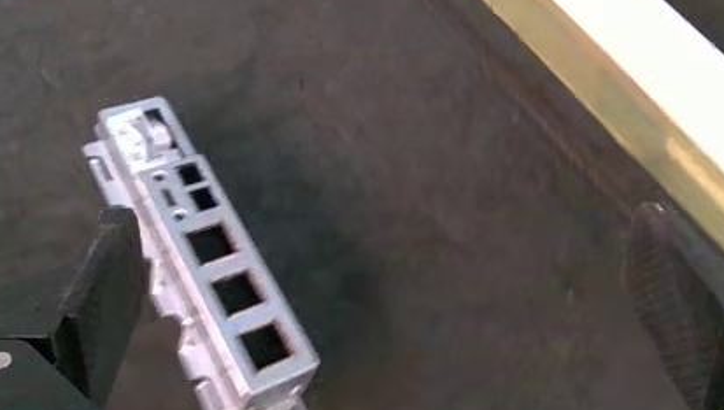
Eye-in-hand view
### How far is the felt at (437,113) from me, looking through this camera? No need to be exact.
Roughly 14 in.

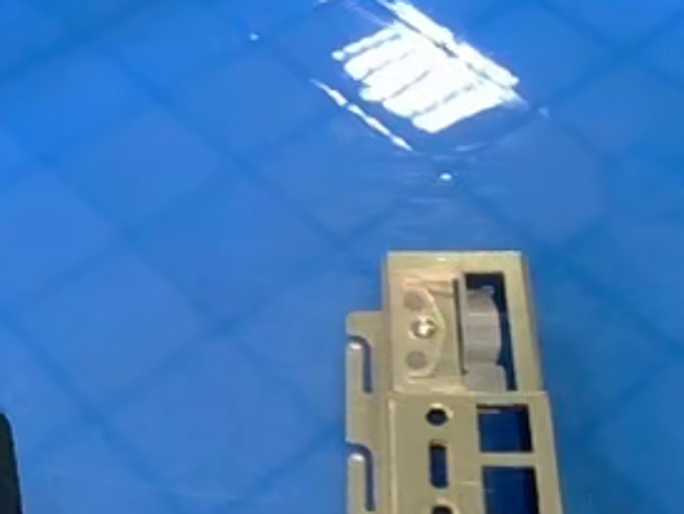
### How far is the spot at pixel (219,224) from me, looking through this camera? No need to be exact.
Roughly 9 in.

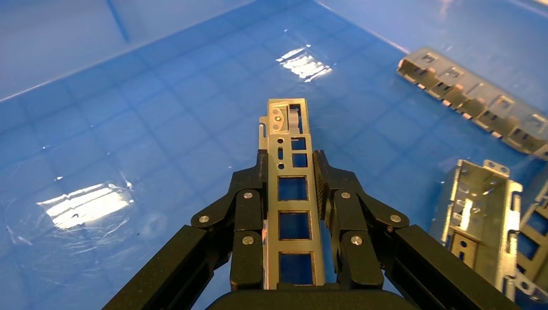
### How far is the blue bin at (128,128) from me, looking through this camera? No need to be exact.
Roughly 8 in.

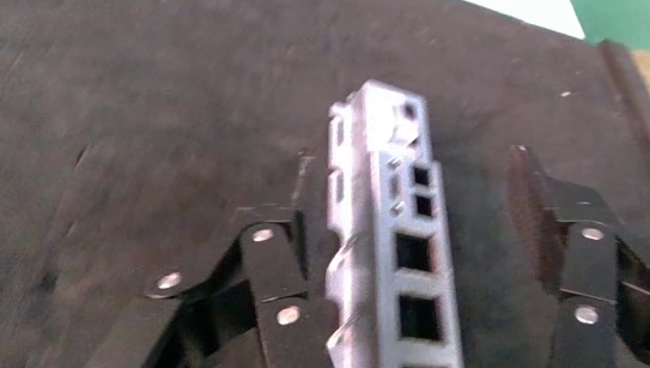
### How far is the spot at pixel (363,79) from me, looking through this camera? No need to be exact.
Roughly 9 in.

